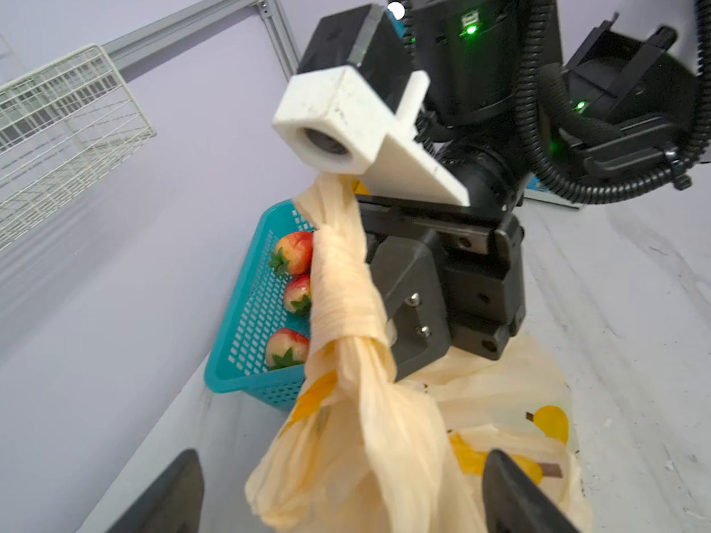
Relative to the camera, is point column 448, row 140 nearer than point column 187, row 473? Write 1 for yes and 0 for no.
0
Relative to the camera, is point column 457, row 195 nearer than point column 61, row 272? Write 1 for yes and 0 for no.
1
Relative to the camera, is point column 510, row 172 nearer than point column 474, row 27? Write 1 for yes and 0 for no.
0
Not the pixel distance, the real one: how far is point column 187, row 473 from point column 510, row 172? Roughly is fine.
They're about 20 cm apart.
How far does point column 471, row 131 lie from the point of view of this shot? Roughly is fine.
That's 22 cm.
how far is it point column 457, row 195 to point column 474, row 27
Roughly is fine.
It comes to 8 cm.
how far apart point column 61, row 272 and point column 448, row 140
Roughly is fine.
That's roughly 47 cm.
